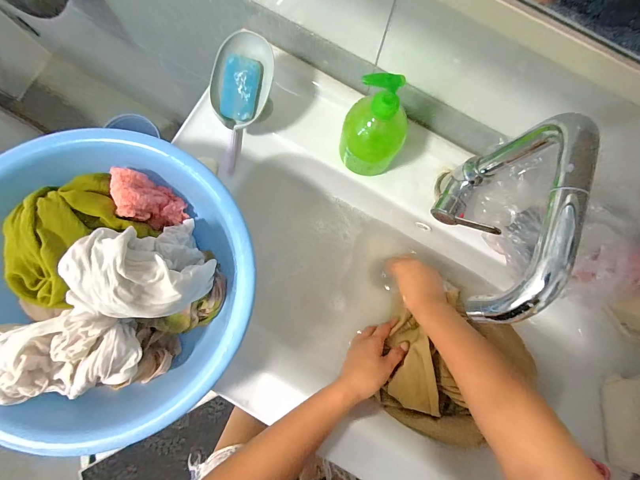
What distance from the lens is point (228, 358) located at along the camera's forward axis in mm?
327

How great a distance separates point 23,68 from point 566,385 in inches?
69.78

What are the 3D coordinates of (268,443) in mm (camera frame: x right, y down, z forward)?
(-56, 221, 323)

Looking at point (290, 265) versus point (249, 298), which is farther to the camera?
point (290, 265)

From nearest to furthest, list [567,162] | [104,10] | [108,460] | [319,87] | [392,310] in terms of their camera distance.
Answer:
1. [567,162]
2. [319,87]
3. [392,310]
4. [104,10]
5. [108,460]

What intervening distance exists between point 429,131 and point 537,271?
0.297 meters

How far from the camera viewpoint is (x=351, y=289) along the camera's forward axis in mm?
508

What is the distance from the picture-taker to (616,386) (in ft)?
1.351

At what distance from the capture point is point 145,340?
374 mm

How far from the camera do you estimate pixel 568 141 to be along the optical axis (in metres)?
0.221

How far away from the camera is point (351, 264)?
510 mm

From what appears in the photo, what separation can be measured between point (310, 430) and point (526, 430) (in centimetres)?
21.3

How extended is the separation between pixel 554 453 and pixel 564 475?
0.016m

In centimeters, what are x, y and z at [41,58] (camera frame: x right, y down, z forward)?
(-100.8, -65.8, 107.5)

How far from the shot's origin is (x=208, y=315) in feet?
1.312

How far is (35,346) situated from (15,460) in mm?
1345

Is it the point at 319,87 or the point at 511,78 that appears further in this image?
the point at 319,87

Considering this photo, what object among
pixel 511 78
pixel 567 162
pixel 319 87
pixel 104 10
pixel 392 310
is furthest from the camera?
pixel 104 10

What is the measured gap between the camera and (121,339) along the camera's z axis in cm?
32.2

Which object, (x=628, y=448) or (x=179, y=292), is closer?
(x=179, y=292)

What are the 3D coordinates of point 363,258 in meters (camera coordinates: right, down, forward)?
(0.076, 0.032, 0.522)

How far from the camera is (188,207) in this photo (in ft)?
1.373

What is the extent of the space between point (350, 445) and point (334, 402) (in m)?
0.104
